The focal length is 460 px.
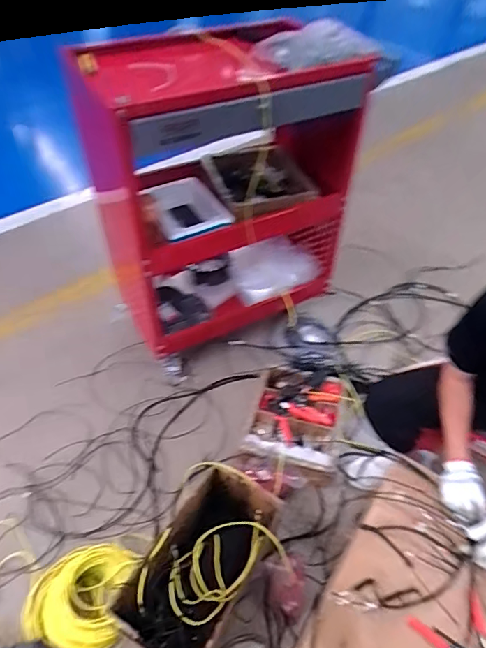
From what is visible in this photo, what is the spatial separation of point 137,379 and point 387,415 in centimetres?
80.5

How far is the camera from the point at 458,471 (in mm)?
1035

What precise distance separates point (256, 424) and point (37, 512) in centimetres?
66.2

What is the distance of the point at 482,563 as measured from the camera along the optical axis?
0.933 metres

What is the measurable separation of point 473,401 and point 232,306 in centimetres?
80.7

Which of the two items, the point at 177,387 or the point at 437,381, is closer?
the point at 437,381

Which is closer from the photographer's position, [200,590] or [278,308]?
[200,590]

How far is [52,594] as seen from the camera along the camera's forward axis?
110.7 cm

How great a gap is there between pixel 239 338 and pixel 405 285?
2.609ft

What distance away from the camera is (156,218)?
50.02 inches

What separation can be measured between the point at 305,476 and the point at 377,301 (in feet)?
2.745

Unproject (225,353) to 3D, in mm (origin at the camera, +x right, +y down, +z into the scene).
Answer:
(-63, 104, 1608)

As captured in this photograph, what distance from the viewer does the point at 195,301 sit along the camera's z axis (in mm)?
1625

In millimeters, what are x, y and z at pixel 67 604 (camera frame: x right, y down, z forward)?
(-417, 665, 1087)

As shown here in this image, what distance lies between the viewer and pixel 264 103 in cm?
118.3

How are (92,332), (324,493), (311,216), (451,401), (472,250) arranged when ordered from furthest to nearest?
(472,250) → (92,332) → (311,216) → (324,493) → (451,401)

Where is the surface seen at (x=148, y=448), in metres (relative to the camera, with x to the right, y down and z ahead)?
(-0.295, 0.388, 1.426)

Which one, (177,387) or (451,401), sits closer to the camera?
(451,401)

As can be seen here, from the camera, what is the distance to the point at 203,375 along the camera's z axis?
1.566 meters

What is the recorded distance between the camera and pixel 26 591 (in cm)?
113.2

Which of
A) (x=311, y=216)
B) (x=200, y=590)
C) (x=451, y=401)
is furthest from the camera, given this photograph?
(x=311, y=216)

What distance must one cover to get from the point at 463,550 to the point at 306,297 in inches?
38.57

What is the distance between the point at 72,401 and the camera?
147.5 cm
